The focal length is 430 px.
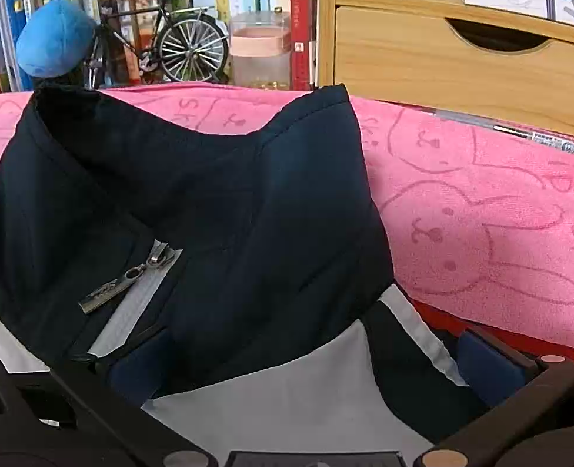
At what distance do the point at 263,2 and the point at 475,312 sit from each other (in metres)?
0.29

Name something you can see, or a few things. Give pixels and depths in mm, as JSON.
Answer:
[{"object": "jacket", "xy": [203, 235], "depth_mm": 175}, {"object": "collar", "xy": [167, 152], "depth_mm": 176}, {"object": "pink cloth", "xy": [573, 235], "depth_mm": 193}]

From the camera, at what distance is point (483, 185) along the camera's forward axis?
0.749ft

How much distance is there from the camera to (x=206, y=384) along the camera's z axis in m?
0.13

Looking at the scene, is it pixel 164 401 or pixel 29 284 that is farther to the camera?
pixel 29 284

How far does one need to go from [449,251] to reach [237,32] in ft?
0.80

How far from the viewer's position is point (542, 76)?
9.98 inches

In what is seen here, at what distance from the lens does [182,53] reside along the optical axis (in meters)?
0.37

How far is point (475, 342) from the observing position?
0.361ft

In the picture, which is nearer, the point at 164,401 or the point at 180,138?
the point at 164,401

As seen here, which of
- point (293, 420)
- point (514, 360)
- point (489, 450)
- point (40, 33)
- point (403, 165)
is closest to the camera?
point (489, 450)

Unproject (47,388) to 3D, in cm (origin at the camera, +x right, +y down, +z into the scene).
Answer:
(-4.9, 3.2, 7.7)

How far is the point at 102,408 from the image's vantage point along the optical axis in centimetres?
7.0

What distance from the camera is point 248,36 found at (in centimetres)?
32.1

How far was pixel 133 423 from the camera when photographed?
0.07 metres

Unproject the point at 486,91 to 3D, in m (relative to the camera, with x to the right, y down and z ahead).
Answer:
(0.138, -0.099, 0.275)

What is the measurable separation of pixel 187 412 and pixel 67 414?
0.05m

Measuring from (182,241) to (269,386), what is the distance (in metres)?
0.07
